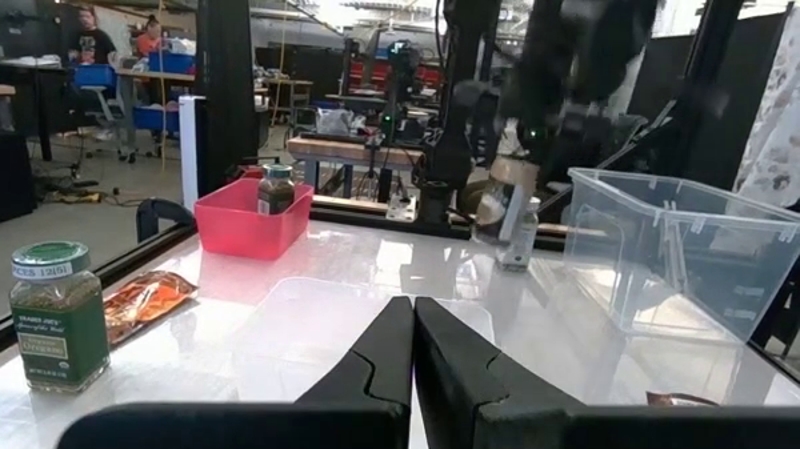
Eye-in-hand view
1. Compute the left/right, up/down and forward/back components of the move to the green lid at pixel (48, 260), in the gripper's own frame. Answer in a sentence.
In the end effector's own frame, reaching the green lid at pixel (48, 260) takes a move of 23.3 cm to the left, 5.5 cm down and 17.2 cm forward.
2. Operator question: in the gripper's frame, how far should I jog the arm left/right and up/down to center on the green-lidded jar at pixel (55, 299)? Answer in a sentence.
The gripper should go 23.4 cm to the left and 8.3 cm down.
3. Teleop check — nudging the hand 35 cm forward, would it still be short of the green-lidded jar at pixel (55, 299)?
Nope.
